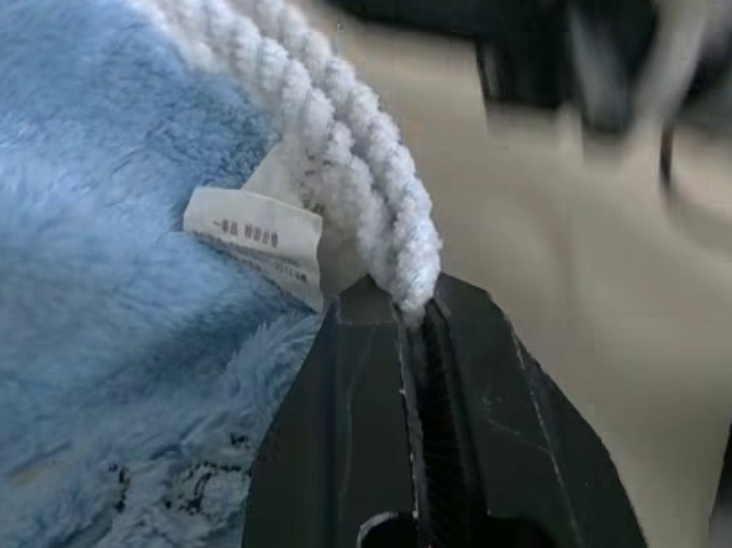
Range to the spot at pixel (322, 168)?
I'd say 3.6 in.
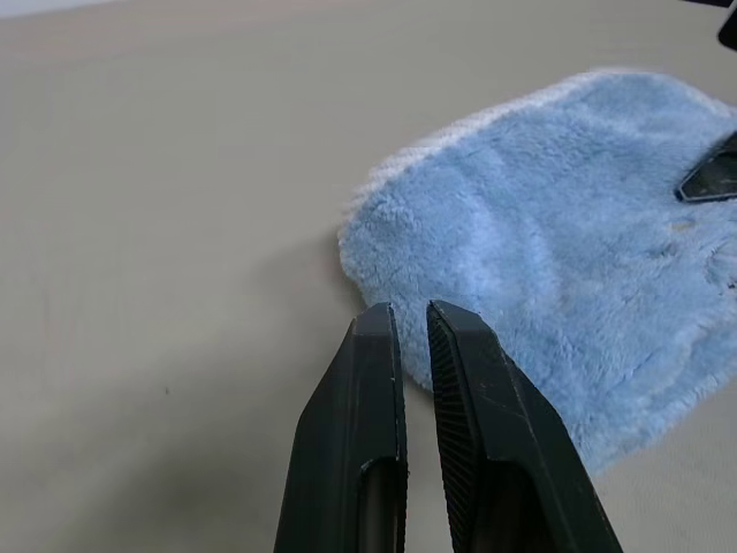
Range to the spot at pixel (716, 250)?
I'd say 5.6 in.
